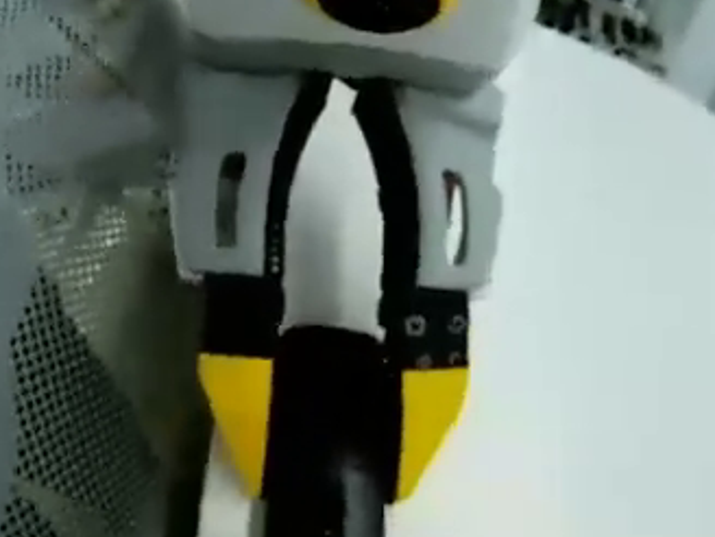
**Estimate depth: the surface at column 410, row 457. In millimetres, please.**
Close to 126 mm.

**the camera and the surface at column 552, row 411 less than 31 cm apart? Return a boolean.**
true

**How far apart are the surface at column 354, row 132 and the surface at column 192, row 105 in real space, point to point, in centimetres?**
They're about 17.7 cm apart.

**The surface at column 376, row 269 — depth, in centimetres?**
Its depth is about 20.6 cm.

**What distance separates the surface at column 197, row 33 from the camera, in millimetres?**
Somewhere near 94 mm.

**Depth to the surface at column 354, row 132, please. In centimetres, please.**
The surface at column 354, row 132 sits about 28.1 cm away.

